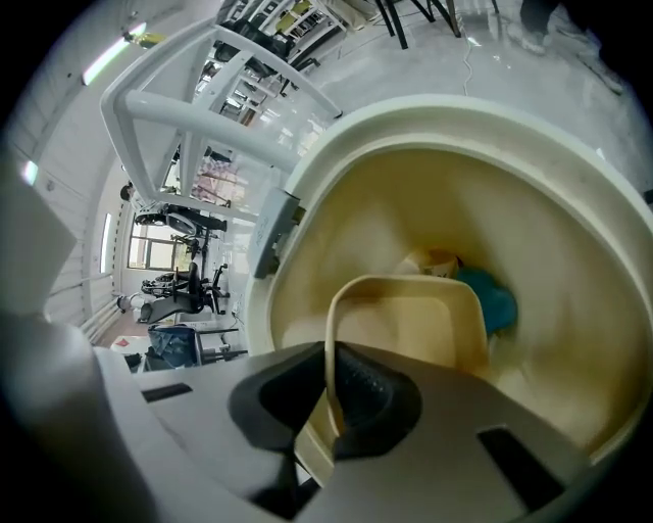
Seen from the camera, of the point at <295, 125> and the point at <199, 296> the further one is the point at <199, 296>.
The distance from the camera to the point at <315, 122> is 2.6 ft.
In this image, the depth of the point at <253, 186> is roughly 4.5 ft.
